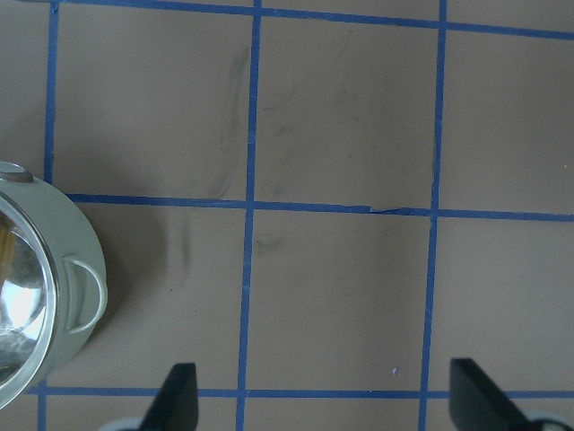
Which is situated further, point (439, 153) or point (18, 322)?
point (439, 153)

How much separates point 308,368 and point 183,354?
16.0 cm

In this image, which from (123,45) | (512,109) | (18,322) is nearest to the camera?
(18,322)

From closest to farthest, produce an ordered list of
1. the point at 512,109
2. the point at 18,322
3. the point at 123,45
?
the point at 18,322, the point at 123,45, the point at 512,109

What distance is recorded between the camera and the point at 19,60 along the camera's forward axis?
1.616ft

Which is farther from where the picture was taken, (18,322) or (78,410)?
(78,410)

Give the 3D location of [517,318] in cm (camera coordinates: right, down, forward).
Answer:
(30.1, 14.1, 55.1)

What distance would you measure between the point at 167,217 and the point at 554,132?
0.515 meters

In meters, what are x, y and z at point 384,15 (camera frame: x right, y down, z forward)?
(0.116, -0.250, 0.525)

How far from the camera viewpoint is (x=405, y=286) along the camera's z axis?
538 millimetres

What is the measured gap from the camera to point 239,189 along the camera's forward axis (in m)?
0.518

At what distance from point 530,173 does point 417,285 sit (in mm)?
210

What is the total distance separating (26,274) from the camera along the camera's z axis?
46.6 centimetres

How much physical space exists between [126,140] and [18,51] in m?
0.163

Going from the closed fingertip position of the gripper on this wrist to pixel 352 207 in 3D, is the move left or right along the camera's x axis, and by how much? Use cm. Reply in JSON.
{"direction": "right", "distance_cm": 6.5}

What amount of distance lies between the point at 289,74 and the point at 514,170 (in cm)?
31.9

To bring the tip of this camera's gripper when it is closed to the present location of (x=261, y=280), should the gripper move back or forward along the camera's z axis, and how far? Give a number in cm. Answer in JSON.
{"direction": "forward", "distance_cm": 36.4}

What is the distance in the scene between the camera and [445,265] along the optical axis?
54.1 cm

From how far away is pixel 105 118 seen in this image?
50.3 cm

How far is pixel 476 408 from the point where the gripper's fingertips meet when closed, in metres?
0.057

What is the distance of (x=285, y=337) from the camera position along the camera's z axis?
1.732ft

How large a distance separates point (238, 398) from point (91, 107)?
0.404 m

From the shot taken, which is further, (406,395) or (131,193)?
(406,395)

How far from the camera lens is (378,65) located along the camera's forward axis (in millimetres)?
526

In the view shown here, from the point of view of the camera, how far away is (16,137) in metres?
0.495

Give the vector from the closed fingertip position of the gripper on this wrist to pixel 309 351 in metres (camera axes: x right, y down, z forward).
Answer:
(0.011, 0.118, 0.371)

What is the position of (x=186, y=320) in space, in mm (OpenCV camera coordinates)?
(-133, 134, 518)
